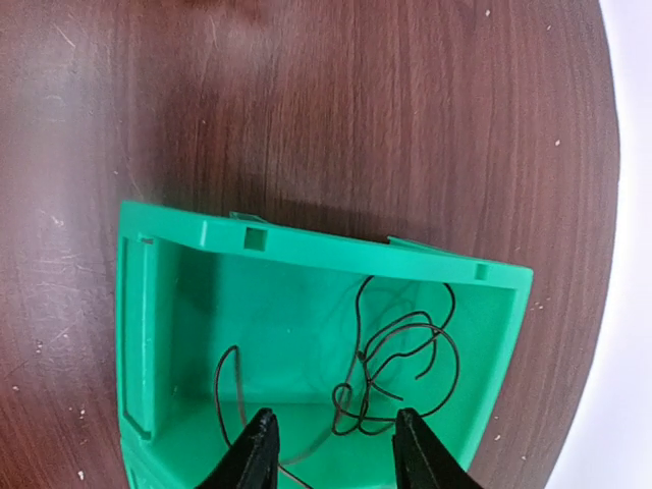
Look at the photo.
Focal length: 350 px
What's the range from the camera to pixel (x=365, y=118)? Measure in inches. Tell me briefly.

In camera coordinates, pixel (x=365, y=118) has a depth of 7.4 in.

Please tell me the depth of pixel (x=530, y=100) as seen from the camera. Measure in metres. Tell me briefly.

In camera coordinates, pixel (x=530, y=100) has a depth of 0.228 m.

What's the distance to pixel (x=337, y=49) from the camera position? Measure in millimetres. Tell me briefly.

The distance between the lens and pixel (x=337, y=49) is 177 mm.

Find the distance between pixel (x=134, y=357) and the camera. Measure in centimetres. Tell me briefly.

Along the camera's viewing axis, pixel (x=134, y=357) is 12.9 cm out.

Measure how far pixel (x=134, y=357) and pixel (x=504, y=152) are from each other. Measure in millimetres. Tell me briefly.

Pixel (x=134, y=357) and pixel (x=504, y=152) are 261 mm apart.

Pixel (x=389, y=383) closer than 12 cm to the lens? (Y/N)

N

